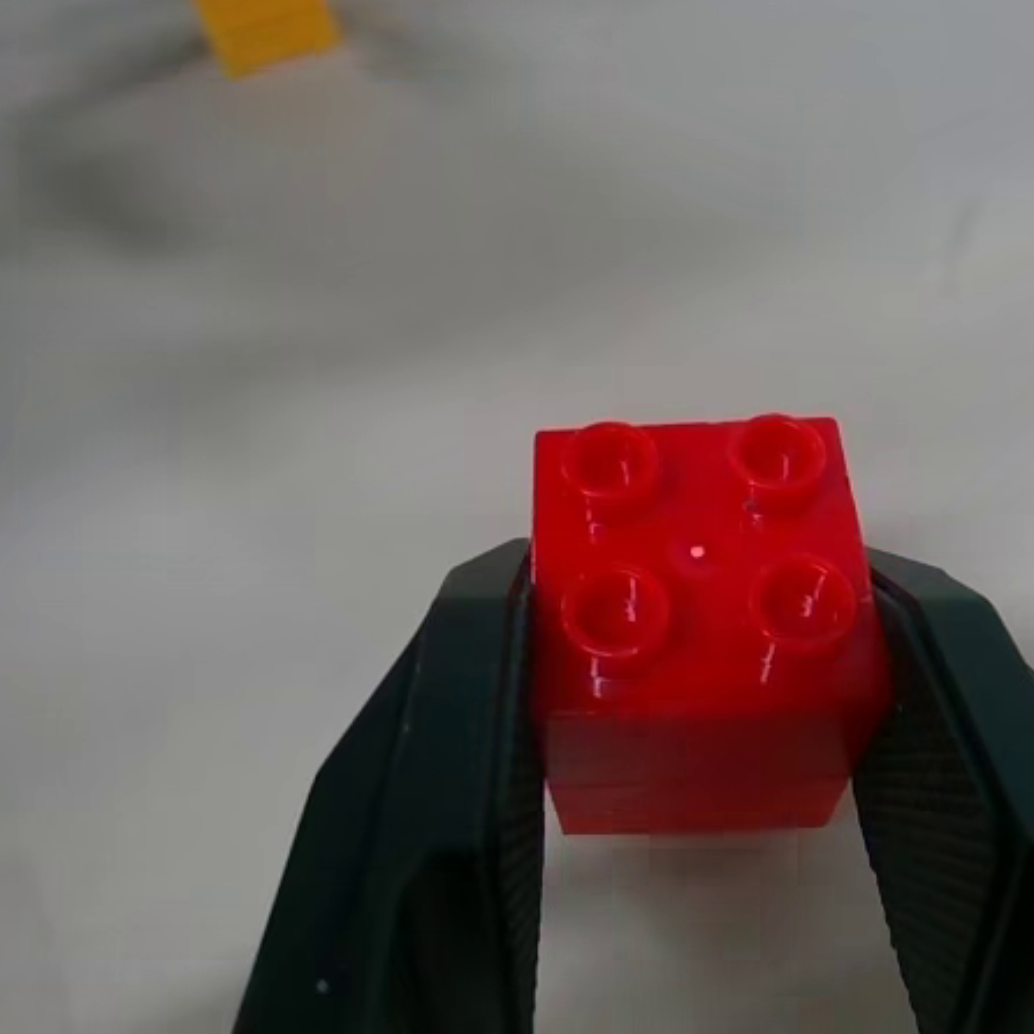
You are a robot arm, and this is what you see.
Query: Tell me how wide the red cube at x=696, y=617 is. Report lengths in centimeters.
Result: 2.9
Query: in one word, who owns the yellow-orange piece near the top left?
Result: unknown
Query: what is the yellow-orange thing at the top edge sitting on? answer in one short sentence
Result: it's on a pale greyish surface.
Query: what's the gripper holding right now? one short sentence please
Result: it's holding a red toy brick with four round studs on top.
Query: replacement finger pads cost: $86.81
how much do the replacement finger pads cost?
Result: $86.81
